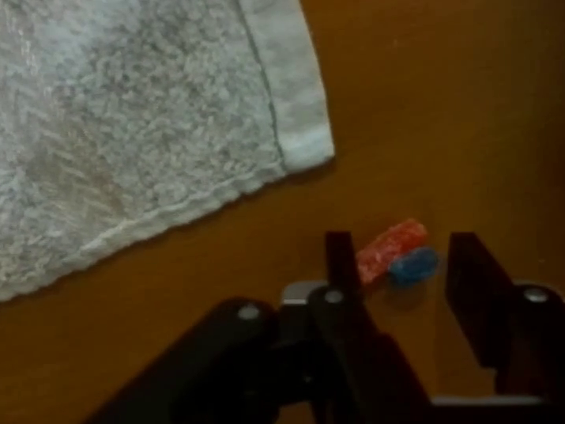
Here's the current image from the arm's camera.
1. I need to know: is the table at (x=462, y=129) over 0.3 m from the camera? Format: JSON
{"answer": false}
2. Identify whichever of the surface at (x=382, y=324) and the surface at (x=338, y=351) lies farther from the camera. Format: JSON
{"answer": "surface at (x=382, y=324)"}
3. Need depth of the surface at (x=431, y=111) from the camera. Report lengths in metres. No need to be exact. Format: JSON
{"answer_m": 0.16}
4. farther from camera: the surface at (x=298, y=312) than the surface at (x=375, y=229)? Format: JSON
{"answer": false}
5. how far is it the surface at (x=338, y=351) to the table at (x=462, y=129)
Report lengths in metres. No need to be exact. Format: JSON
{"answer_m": 0.09}
